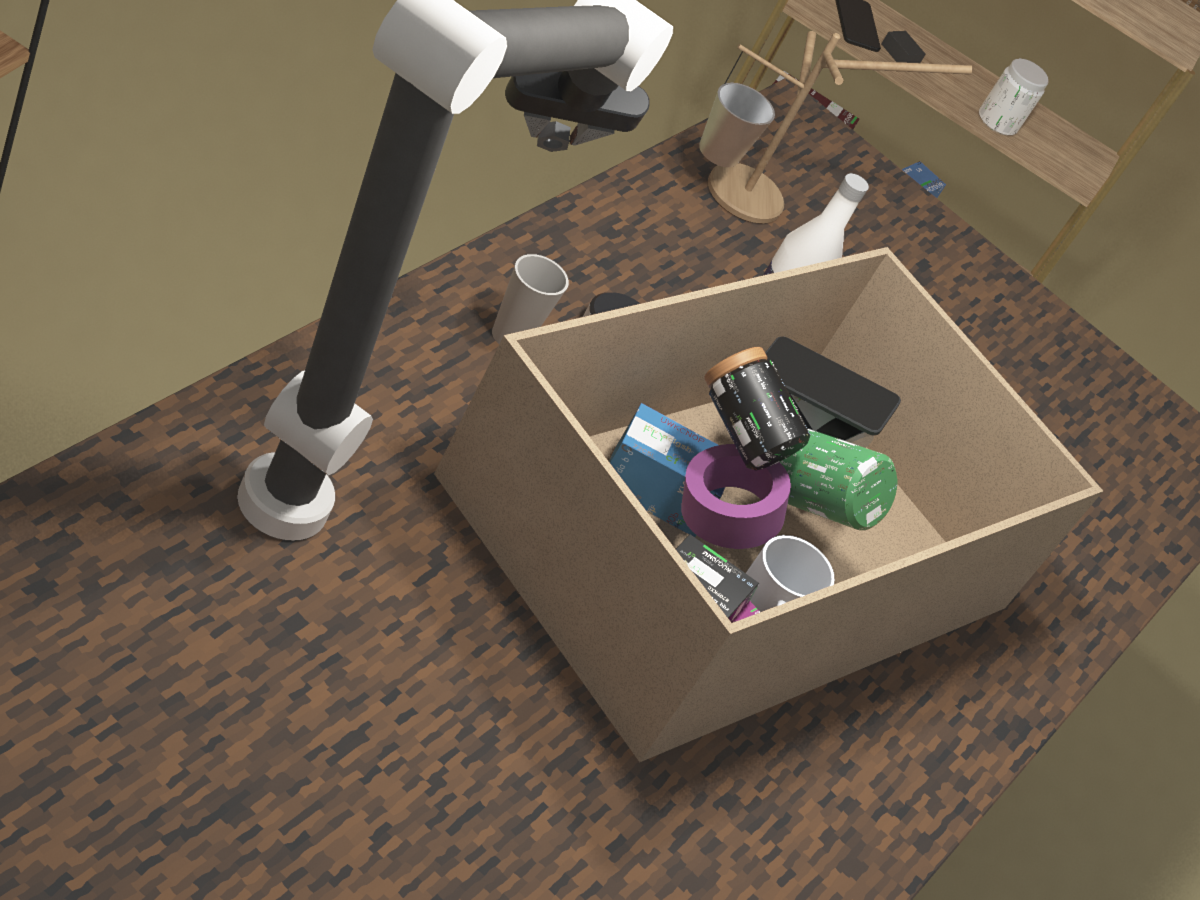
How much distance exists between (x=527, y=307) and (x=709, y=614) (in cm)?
56.1

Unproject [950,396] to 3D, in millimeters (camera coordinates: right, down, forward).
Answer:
(417, -64, 2475)

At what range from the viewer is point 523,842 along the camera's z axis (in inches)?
78.37

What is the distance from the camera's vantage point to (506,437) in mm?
2164

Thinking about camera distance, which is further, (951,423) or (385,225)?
(951,423)

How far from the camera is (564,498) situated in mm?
2113

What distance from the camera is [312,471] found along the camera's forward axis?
208.2 cm

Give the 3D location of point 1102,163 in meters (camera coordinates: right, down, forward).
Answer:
(0.860, -0.490, 3.561)

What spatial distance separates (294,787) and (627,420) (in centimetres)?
68.9

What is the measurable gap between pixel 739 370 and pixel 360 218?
1.839 ft

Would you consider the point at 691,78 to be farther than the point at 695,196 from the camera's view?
Yes

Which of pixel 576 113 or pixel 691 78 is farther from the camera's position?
pixel 691 78

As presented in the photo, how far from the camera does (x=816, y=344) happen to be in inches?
101.82

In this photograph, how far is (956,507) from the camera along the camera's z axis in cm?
250.5

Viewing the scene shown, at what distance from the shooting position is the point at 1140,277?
4.520m

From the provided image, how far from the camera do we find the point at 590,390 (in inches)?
91.30

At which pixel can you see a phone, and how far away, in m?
(832, 386), 2.357 m

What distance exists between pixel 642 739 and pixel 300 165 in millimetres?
1848
